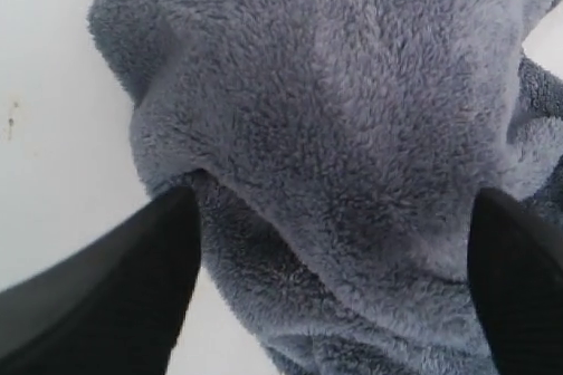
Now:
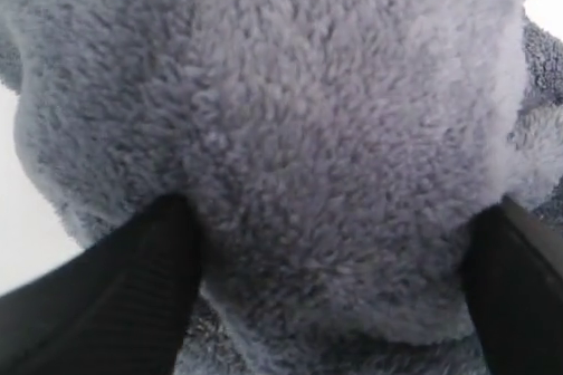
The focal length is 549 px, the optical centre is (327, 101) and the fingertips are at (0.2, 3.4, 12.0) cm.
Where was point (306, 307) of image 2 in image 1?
[375, 229]
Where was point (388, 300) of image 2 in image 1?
[431, 231]
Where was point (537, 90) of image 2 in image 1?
[532, 110]
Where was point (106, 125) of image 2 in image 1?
[240, 94]
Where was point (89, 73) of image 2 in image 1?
[236, 62]
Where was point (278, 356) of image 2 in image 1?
[357, 267]
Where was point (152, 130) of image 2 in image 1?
[277, 98]
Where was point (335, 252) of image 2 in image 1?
[400, 190]
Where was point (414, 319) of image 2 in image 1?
[448, 250]
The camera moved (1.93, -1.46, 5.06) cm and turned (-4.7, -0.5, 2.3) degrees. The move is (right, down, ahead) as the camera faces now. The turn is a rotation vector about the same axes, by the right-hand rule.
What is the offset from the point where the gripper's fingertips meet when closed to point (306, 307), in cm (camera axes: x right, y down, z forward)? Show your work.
Same point in image 1: (375, 229)
Lens distortion: small
Corrected for the turn = (375, 229) rotated by (4.7, 0.5, -2.3) degrees = (383, 180)
Disparity in y = 180 - 307 = -127 px
Pixels from centre = 180 - 101 = 79 px
Depth = (focal length * move down - pixels from centre * move ahead) / disparity = (549 * (-1.46) - 79 * 5.06) / (-127) = (-801.54 - 399.74) / (-127) = -1201.28 / (-127) = 9.5 cm
Right of the camera = (x - centre x) * depth / focal length = (306 - 327) * 9.5 / 549 = -0.4 cm
Down from the camera = (y - centre y) * depth / focal length = (307 - 101) * 9.5 / 549 = 3.6 cm
From the fingertips = (right, down, depth) - fingertips = (-0.4, 3.6, 9.5) - (0.2, 3.4, 12.0) = (-0.6, 0.2, -2.5) cm
Between the fingers? yes
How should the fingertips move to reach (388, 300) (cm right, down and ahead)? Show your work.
Same point in image 1: (431, 231)
Lens distortion: small
Corrected for the turn = (431, 231) rotated by (4.7, 0.5, -2.3) degrees = (438, 180)
Disparity in y = 180 - 300 = -120 px
Pixels from centre = 180 - 101 = 79 px
Depth = (focal length * move down - pixels from centre * move ahead) / disparity = (549 * (-1.46) - 79 * 5.06) / (-120) = (-801.54 - 399.74) / (-120) = -1201.28 / (-120) = 10.0 cm
Right of the camera = (x - centre x) * depth / focal length = (388 - 327) * 10.0 / 549 = 1.1 cm
Down from the camera = (y - centre y) * depth / focal length = (300 - 101) * 10.0 / 549 = 3.6 cm
From the fingertips = (right, down, depth) - fingertips = (1.1, 3.6, 10.0) - (0.2, 3.4, 12.0) = (0.9, 0.2, -2.0) cm
Between the fingers? yes
